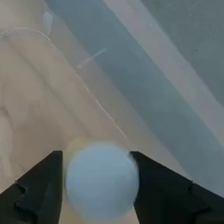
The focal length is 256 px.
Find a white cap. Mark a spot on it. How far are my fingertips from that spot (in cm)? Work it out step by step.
Where the fingertips would meet: at (99, 159), depth ≈ 10.9 cm
White cap: at (99, 180), depth ≈ 8.9 cm
Forward = object depth - fingertip depth = 8.9 - 10.9 = -2.0 cm
Right of the fingertips ≈ -0.2 cm
Down from the fingertips ≈ 0.4 cm
Total distance = sqrt(forward^2 + right^2 + down^2) = sqrt((-2.0)^2 + (-0.2)^2 + 0.4^2) = 2.0 cm
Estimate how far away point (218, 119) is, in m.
0.169
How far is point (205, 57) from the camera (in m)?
0.171
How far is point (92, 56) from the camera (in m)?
0.162
